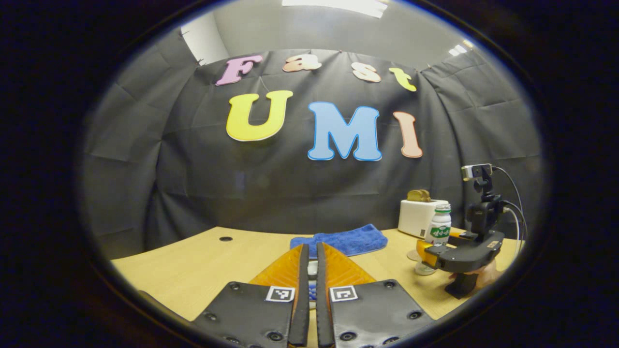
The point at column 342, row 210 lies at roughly 0.678 metres from the camera.
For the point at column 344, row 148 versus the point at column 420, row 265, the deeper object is the point at column 344, row 148.
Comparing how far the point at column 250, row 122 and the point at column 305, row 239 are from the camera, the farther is the point at column 250, row 122.
